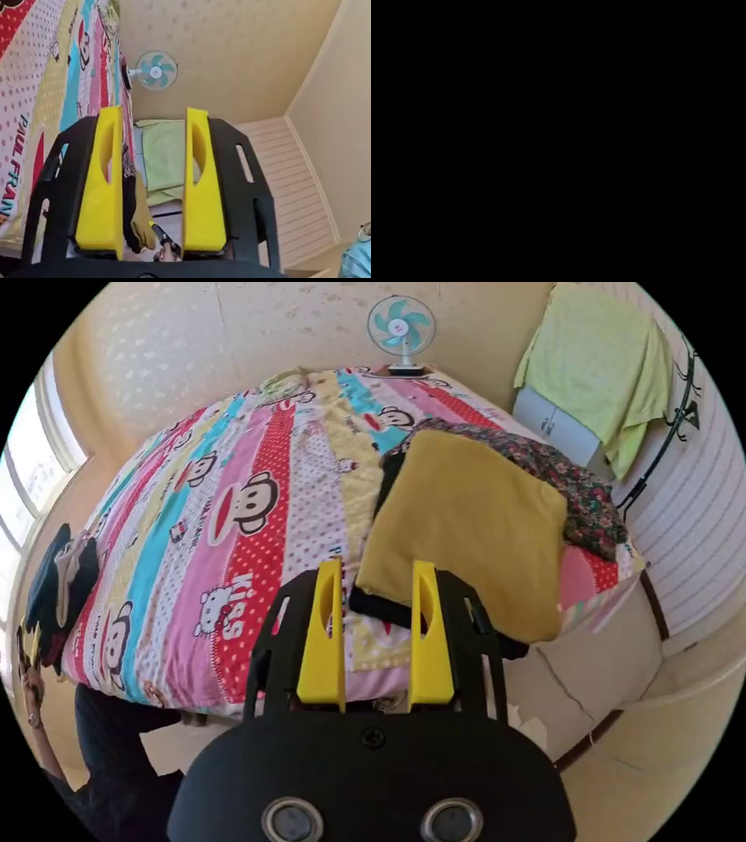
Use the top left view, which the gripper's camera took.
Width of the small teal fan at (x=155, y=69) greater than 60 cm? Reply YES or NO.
NO
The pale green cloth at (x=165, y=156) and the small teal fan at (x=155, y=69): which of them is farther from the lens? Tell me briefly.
Looks like the pale green cloth.
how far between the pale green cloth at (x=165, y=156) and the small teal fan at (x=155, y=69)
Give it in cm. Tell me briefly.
About 127 cm.
